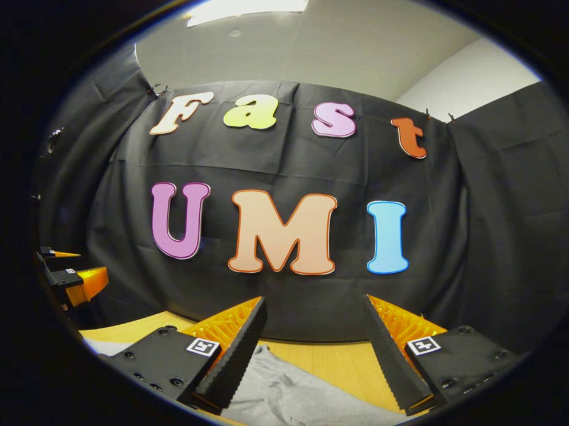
(1) Report the depth value at pixel (x=475, y=191). (Unit: centimeters)
Solution: 63.1
(2) Report the depth value at pixel (x=454, y=134). (Unit: centimeters)
Solution: 84.0
(3) Report the depth value at pixel (x=421, y=277). (Unit: centimeters)
Solution: 56.5
(4) Report the depth value at pixel (x=285, y=171). (Unit: centimeters)
Solution: 71.6
(5) Report the depth value at pixel (x=287, y=283). (Unit: centimeters)
Solution: 60.8
